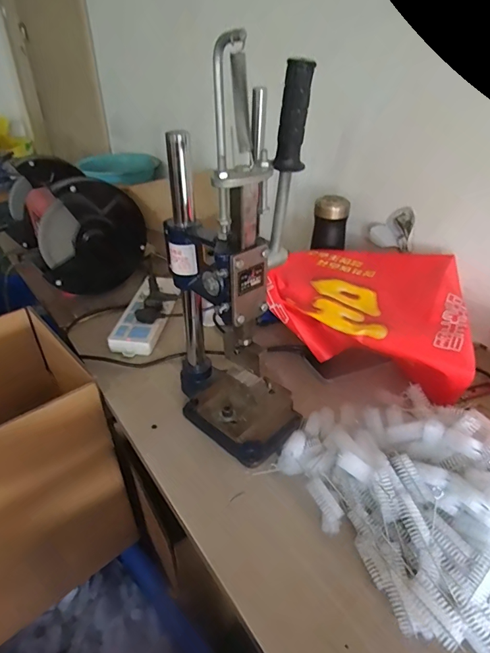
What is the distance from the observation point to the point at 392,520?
1.409 ft

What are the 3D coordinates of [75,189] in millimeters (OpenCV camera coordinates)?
(-318, -258, 771)

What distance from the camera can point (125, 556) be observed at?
1077mm

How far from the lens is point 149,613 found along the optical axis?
94.7 cm

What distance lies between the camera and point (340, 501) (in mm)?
480

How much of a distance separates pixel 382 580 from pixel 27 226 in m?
1.035

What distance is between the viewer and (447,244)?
77.9cm

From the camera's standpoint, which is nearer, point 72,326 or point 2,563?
point 2,563

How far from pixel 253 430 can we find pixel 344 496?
0.455ft

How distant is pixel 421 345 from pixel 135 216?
2.034 feet

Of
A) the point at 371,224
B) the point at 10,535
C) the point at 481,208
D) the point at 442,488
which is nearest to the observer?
the point at 442,488

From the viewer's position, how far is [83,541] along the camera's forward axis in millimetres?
738

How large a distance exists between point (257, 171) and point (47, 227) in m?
0.540

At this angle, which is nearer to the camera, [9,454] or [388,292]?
[9,454]

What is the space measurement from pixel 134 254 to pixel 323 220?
0.415 meters

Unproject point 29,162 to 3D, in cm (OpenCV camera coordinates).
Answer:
(-49.8, -38.0, 95.0)

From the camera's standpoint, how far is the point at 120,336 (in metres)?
0.747

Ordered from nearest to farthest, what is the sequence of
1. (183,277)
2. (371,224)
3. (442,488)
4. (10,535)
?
1. (442,488)
2. (183,277)
3. (10,535)
4. (371,224)

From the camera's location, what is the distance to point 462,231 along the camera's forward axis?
0.762 m

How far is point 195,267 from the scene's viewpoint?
1.726 ft

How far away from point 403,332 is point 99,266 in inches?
24.30

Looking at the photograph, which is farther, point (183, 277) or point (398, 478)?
point (183, 277)

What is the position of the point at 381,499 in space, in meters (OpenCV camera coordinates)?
(0.144, 0.183, 0.433)
